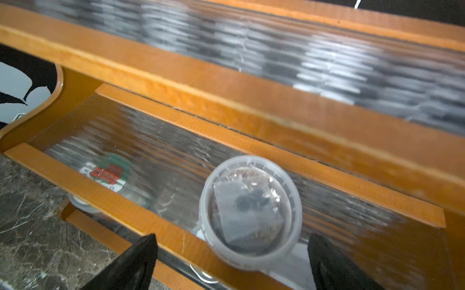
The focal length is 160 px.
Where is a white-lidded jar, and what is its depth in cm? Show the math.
Location: (251, 204)
Edge pixels: (208, 243), (291, 179)
Size in the image = sqrt((291 - 208)**2 + (243 - 179)**2) = 105 px
Physical size ~ 6.7 cm
Depth = focal length * physical size / size in the image = 160 * 6.7 / 105 = 10.2 cm
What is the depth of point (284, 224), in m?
0.10
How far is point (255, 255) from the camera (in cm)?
9.3
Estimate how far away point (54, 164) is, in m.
0.18
